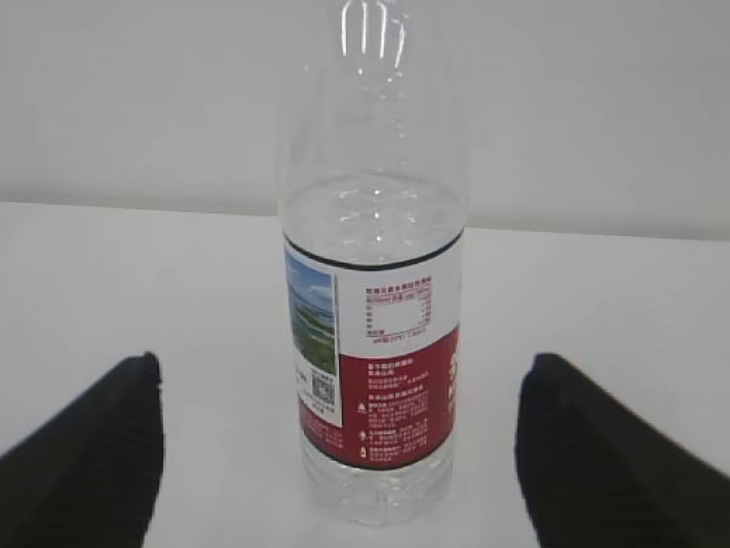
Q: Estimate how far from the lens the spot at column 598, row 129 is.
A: approx. 43.2 centimetres
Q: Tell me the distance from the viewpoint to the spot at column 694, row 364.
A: approx. 35.8 centimetres
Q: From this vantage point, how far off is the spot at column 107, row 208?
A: approx. 50.8 centimetres
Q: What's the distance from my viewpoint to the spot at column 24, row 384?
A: approx. 35.5 centimetres
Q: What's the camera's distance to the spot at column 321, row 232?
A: approx. 20.9 centimetres
